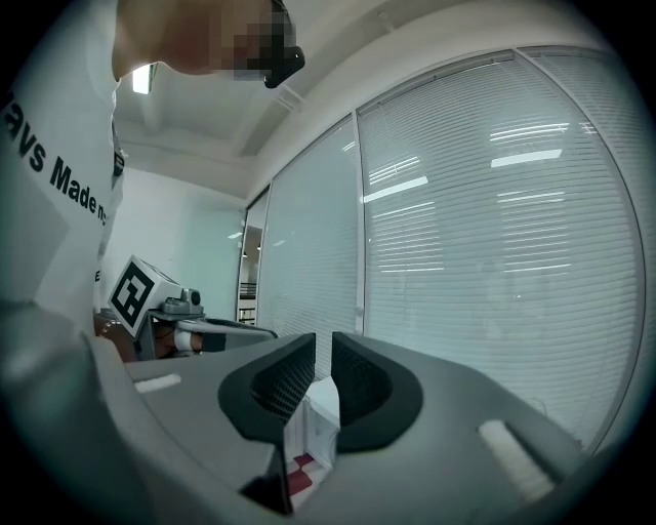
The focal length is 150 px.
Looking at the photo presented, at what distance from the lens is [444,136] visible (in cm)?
48.0

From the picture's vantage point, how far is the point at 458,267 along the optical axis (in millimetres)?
430

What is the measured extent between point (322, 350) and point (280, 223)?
1.108 meters

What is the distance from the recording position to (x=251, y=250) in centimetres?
247.5

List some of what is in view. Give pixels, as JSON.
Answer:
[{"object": "microwave", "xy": [320, 420]}]

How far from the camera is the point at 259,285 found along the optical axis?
1546 millimetres

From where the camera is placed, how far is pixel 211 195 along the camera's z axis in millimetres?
2095

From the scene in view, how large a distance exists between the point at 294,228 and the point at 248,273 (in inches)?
67.91

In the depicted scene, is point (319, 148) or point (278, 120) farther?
point (278, 120)

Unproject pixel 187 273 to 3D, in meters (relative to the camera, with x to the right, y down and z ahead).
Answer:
(-2.103, 0.200, 1.822)

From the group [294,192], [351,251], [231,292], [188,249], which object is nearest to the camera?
[351,251]

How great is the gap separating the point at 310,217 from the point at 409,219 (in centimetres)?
66.7

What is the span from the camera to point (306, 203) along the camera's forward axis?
1.103 metres

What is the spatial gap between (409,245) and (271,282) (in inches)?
46.28

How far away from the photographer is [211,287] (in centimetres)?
207.0

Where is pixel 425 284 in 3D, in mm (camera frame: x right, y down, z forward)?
(349, 89, 501)

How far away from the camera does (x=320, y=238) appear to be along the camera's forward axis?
0.930 metres

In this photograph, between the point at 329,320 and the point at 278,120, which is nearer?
the point at 329,320
